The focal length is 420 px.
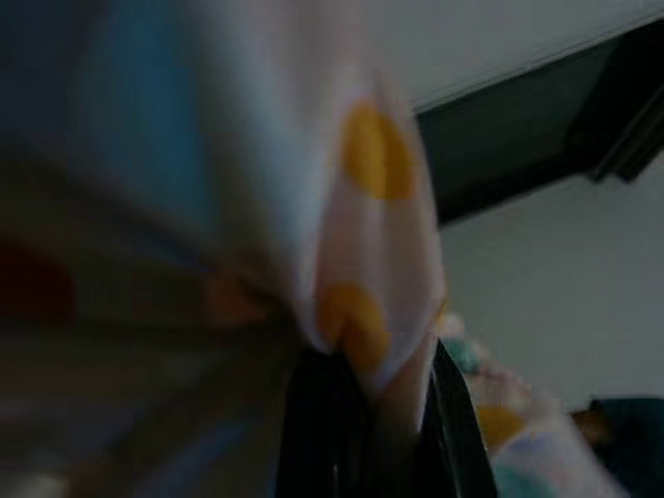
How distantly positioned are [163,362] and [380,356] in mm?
60

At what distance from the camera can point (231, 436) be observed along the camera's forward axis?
97 mm

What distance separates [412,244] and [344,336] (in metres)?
0.020

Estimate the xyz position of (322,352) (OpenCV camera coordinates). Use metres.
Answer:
(-0.002, 0.019, 0.075)

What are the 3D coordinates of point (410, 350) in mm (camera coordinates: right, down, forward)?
(13, 18, 72)

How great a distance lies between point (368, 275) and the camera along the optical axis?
7.3cm

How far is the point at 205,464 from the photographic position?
0.100 metres

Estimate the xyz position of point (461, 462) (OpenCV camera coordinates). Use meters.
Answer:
(0.019, 0.033, 0.064)

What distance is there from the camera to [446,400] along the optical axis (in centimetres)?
6.9

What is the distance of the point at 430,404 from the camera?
0.230 feet

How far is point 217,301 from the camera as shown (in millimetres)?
92

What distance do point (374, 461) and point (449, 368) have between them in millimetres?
21

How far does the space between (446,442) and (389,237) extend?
0.034m

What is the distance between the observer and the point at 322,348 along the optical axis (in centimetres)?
7.6

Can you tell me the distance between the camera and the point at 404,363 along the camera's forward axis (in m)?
0.072

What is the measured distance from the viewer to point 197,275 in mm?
91
